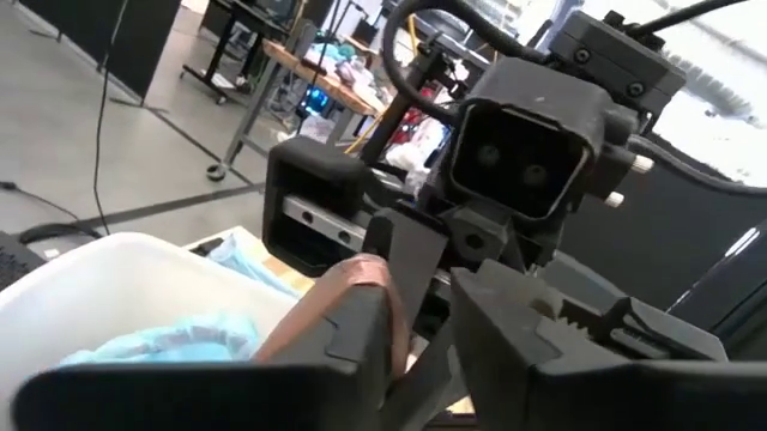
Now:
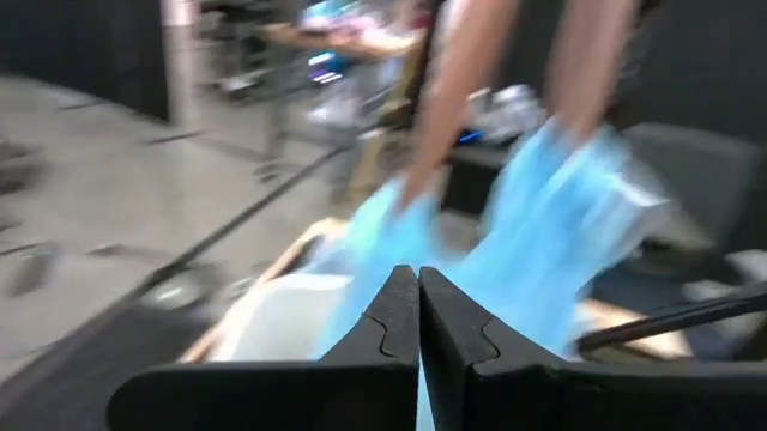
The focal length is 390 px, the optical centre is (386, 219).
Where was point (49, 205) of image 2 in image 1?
out of view
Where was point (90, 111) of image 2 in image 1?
[60, 45]
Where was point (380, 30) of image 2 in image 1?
[368, 88]
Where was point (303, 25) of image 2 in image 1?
[306, 56]
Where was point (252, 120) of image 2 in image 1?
[222, 119]
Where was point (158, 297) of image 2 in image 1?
[35, 250]
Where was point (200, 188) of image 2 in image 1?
[141, 161]
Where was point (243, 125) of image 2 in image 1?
[214, 121]
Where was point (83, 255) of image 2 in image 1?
out of view
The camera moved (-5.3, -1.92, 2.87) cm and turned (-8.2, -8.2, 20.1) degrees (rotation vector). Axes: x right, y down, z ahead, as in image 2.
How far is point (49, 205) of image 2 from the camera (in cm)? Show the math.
In image 1: out of view, so can't triangulate
Depth by eye ≈ 214.8 cm
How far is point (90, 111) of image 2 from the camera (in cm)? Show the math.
In image 1: (60, 45)
Lens distortion: small
Without the rotation = (60, 45) rotated by (8.2, 8.2, -20.1) degrees = (86, 109)
Shift in x = 86 - 90 = -4 px, too small to triangulate
Depth by eye ≈ 328.8 cm
